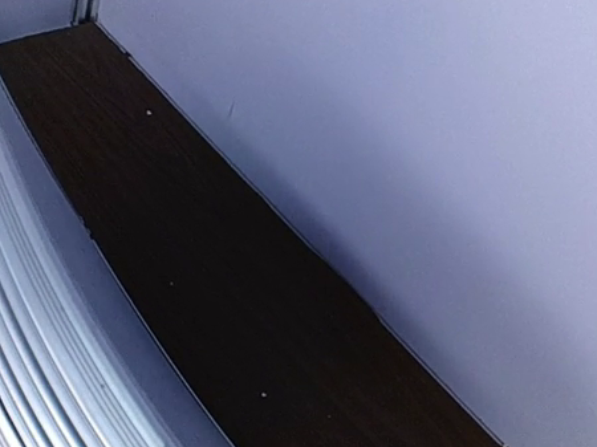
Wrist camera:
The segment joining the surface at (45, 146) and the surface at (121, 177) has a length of 3.3 in.
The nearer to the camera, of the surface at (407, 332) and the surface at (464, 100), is the surface at (464, 100).
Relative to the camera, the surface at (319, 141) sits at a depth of 15.0 in.
